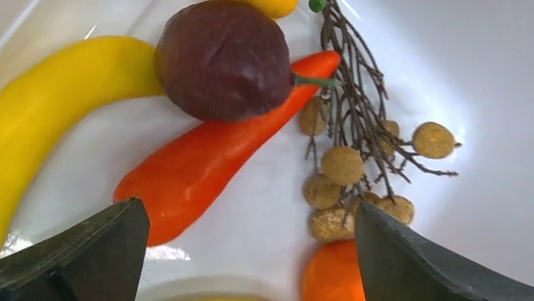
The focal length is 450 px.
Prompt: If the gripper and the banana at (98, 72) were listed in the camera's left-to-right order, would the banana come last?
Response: no

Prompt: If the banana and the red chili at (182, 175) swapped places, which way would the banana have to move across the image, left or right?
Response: right

